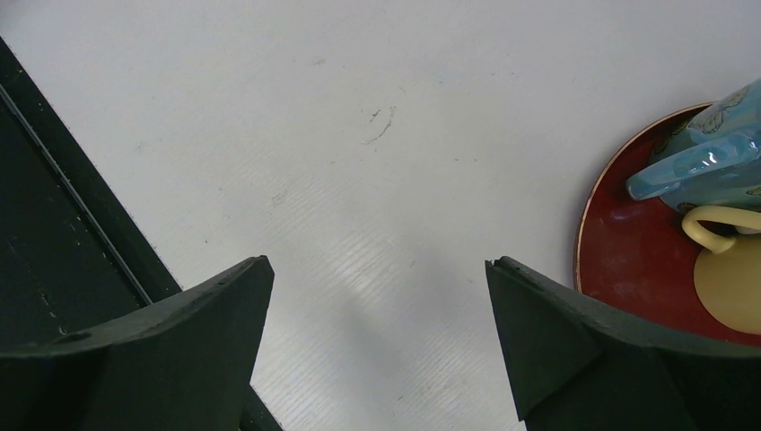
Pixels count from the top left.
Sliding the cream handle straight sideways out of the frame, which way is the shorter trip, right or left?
right
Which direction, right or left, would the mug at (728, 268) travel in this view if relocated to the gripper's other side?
left
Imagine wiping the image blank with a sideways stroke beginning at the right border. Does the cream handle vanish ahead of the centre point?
yes
